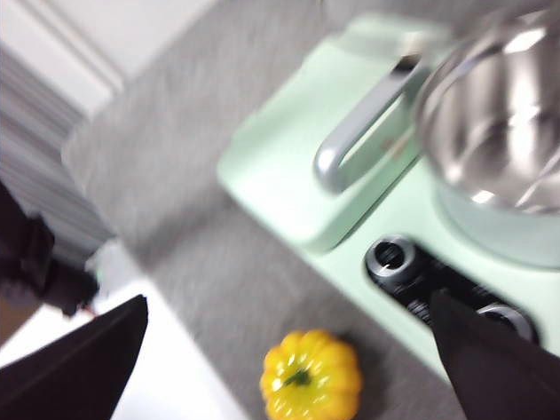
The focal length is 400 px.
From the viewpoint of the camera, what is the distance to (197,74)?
2.289 feet

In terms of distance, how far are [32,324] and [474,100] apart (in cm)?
61.4

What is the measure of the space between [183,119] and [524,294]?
534 mm

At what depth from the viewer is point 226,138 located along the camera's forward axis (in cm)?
57.5

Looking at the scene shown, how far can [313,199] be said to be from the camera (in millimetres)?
342

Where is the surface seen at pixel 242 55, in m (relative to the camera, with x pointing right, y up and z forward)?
(-0.062, 0.256, 0.666)

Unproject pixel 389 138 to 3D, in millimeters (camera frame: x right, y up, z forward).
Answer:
(93, 61, 339)

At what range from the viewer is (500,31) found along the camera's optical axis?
269 mm

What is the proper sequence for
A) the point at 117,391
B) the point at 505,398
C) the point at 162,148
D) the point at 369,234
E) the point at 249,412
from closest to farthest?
the point at 505,398 < the point at 117,391 < the point at 369,234 < the point at 249,412 < the point at 162,148

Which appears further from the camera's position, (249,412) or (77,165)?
(77,165)

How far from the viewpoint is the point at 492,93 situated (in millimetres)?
286

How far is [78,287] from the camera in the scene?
1.717 feet

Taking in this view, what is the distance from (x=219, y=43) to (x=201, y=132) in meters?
0.214

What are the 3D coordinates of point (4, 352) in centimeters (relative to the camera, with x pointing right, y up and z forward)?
(-38.7, -20.0, 57.0)

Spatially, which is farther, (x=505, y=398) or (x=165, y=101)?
(x=165, y=101)

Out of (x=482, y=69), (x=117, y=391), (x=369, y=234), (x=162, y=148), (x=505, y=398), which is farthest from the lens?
(x=162, y=148)

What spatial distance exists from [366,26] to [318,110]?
0.380 ft

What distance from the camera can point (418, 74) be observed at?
32.0 cm

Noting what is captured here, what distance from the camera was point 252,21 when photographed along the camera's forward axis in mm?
709

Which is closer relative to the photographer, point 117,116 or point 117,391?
point 117,391

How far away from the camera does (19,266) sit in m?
0.460

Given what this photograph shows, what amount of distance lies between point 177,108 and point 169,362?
0.409 m

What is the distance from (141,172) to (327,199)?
0.386 m
